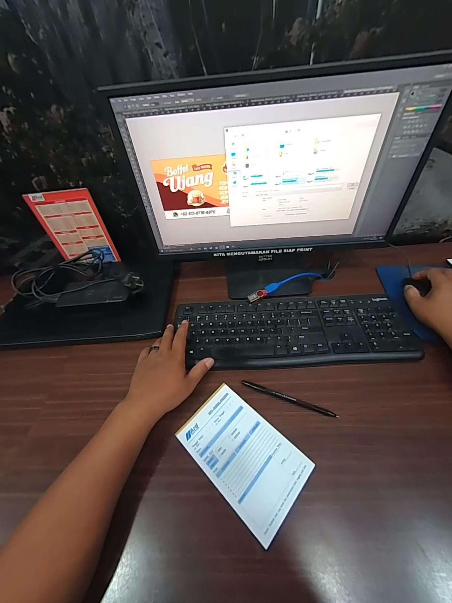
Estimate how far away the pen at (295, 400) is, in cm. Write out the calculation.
Edge pixels: (240, 382), (338, 417)
Physical span parallel to the image plane ≈ 16.4 cm
Apparent span = √((338 − 240)² + (417 − 382)²) = 104 px
Focal length ≈ 230 px
Distance from the camera = focal length × physical span / apparent span = 230 × 16.4 / 104 = 36.3 cm
